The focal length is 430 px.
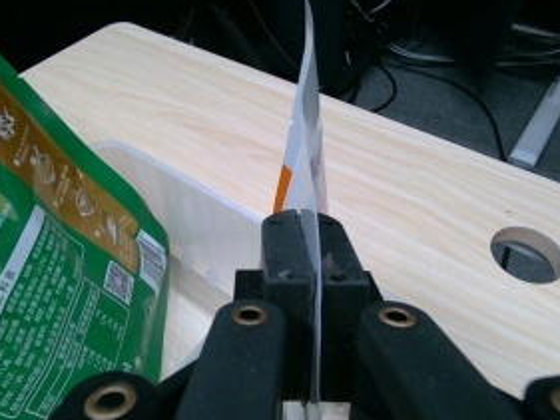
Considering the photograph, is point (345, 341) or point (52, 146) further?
point (52, 146)

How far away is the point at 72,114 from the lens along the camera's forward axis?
1.471 ft

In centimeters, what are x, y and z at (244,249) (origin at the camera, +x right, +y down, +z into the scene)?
(-2.2, 2.4, 25.8)

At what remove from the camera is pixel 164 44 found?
530 mm

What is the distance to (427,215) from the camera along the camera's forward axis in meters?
0.34

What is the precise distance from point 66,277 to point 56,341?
0.03 meters

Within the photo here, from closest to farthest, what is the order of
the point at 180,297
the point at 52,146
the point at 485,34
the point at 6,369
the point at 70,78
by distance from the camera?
1. the point at 6,369
2. the point at 52,146
3. the point at 180,297
4. the point at 70,78
5. the point at 485,34

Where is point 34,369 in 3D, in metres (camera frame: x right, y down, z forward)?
(-0.103, 0.067, 0.174)

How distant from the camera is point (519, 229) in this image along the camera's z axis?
33.7cm

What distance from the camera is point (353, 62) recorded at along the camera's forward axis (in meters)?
1.50

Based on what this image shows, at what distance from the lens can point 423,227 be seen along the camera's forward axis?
0.34 meters

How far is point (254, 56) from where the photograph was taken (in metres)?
1.42

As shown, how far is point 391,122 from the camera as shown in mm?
417

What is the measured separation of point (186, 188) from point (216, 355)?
20.2 centimetres

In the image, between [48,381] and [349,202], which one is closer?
[48,381]

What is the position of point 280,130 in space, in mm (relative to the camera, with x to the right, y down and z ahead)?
(-1, -76, 416)

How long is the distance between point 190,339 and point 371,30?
1.45m

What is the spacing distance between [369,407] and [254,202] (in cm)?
29.6

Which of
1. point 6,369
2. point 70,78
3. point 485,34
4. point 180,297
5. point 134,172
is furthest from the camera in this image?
point 485,34

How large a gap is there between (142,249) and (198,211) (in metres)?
0.04

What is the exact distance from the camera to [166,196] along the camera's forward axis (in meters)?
0.27

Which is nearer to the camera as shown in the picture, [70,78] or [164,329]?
[164,329]

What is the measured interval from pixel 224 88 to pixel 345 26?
106.1 centimetres
